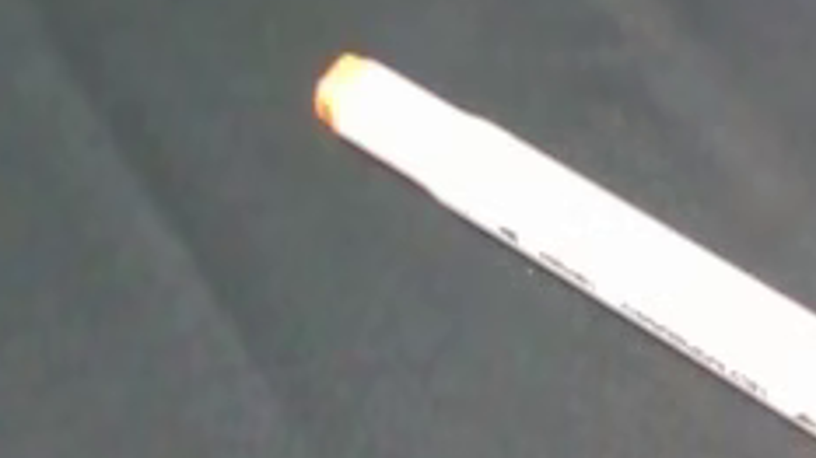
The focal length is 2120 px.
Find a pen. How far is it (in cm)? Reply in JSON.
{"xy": [702, 319], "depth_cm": 38.0}
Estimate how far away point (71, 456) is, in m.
0.379
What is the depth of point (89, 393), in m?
0.385
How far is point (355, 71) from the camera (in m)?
0.413
